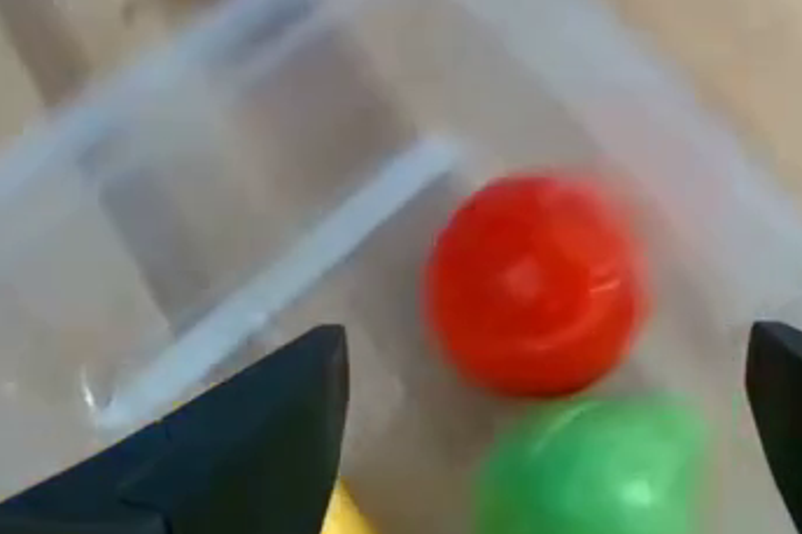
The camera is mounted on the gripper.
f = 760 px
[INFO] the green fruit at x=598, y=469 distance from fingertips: 6 centimetres.
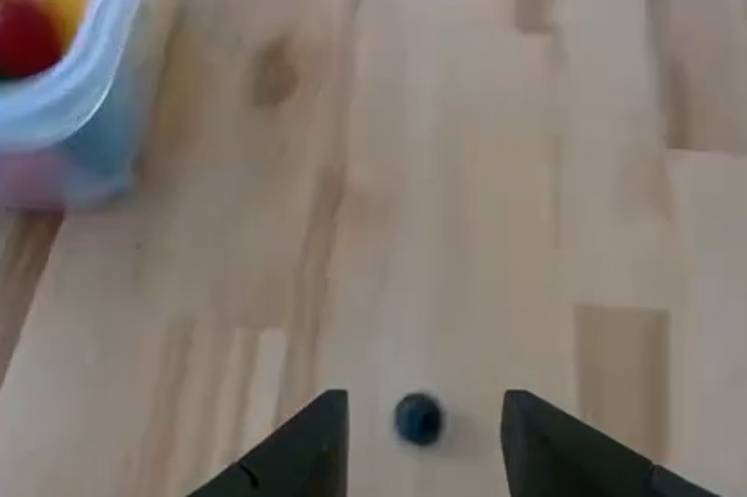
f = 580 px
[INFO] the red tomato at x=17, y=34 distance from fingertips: 18 centimetres.
